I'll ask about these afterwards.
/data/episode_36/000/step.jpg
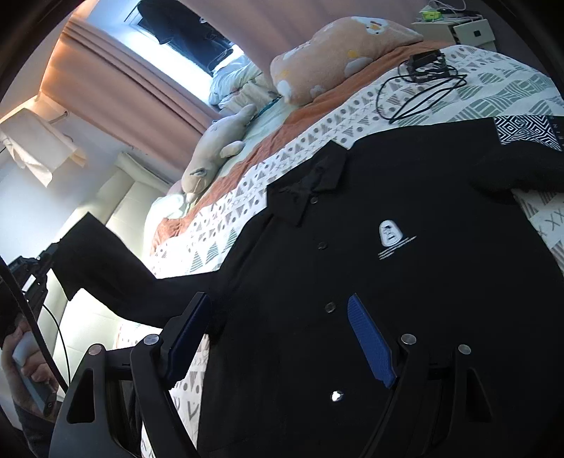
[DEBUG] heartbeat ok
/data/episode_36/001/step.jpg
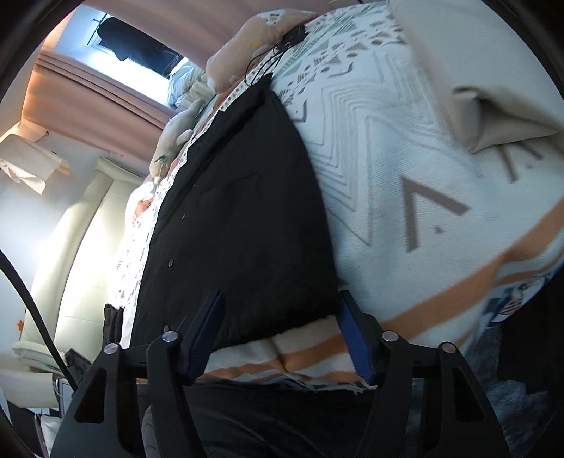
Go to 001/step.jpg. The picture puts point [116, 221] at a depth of 144.8cm.
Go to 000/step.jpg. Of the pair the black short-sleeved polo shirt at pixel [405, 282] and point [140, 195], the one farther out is point [140, 195].
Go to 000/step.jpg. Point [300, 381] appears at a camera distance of 21.9cm.
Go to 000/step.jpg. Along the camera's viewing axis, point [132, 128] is 118.7cm out.
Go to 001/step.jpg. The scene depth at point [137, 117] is 137.7cm.
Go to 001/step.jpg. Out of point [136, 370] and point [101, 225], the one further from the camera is point [101, 225].
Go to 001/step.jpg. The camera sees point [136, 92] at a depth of 122.8cm.
